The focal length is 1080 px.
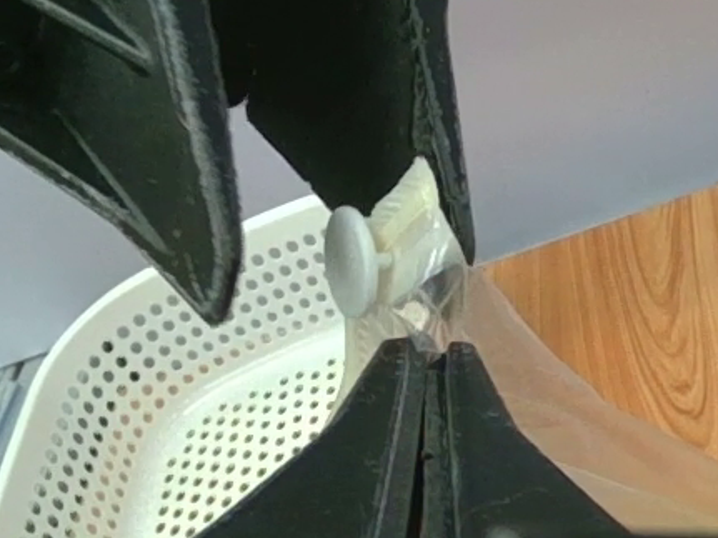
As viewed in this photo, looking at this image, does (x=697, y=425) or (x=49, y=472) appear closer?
(x=697, y=425)

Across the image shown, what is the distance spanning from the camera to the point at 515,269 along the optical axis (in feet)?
2.059

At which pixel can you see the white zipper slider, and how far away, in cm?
(367,250), 16.3 cm

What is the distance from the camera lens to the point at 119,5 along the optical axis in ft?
0.511

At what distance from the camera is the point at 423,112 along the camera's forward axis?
16.0 cm

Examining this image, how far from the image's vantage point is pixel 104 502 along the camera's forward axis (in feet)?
2.004

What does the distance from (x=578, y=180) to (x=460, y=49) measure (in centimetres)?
11.8

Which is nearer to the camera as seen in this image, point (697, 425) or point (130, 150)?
point (130, 150)

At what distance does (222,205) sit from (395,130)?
0.128ft

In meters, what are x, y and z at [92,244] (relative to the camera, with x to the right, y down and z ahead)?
(-0.182, -0.018, 0.750)

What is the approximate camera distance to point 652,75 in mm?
619

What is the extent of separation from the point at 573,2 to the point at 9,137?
47.8cm

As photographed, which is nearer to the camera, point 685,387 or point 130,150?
point 130,150

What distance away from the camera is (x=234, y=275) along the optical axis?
13.9 centimetres

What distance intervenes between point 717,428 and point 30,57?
37.7 centimetres

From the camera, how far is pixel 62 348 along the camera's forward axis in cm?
63.4

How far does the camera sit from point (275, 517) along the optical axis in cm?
8.6

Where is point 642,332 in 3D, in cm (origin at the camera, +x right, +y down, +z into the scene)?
(14.4, 3.2, 53.7)
